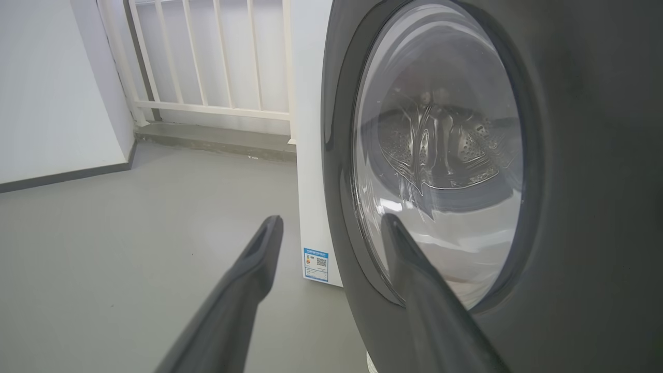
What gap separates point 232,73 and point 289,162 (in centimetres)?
50.6

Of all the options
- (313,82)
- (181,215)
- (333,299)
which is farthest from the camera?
(181,215)

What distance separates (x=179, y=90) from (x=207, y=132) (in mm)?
252

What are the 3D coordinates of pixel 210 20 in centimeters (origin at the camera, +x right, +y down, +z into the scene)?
(-52.9, -70.0, 108.0)

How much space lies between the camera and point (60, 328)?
555 millimetres

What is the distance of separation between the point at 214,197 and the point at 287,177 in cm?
32.8

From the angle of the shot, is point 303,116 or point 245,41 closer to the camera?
point 303,116

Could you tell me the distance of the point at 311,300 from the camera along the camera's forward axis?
25.44 inches

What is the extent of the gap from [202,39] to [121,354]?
1.202m

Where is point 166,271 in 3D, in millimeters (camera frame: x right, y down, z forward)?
(-479, 267, 721)

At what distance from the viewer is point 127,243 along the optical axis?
82.2cm

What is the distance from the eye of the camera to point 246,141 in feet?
4.402

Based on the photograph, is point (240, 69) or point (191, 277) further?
point (240, 69)

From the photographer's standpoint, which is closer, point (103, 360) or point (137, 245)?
point (103, 360)

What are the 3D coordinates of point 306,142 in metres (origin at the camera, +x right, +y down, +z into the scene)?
(-0.046, -0.071, 0.478)

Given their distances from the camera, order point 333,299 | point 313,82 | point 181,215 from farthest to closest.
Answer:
point 181,215
point 333,299
point 313,82

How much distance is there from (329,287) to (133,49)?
4.779 feet

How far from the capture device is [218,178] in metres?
1.200

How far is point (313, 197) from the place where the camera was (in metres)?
0.547

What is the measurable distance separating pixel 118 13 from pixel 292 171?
1.105 m

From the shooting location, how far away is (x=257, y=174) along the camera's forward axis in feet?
4.033

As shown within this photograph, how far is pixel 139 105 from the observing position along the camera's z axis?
133.7 cm

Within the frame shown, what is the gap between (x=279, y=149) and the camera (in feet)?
4.151
